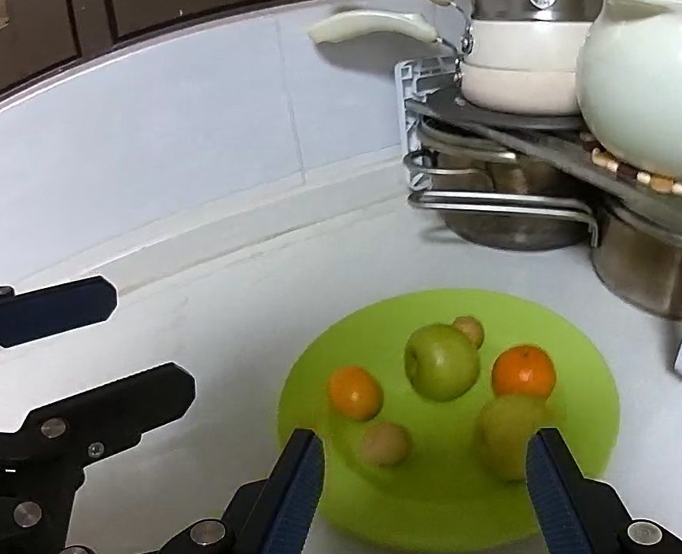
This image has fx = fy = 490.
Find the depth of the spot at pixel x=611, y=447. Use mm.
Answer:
232mm
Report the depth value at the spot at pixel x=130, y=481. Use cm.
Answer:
30cm
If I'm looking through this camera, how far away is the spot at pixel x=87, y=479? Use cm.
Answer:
31cm
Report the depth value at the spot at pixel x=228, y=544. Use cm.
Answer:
8cm
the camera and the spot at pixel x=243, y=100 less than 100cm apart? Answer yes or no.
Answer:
yes
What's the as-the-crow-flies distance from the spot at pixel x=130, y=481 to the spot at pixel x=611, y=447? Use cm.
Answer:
32cm
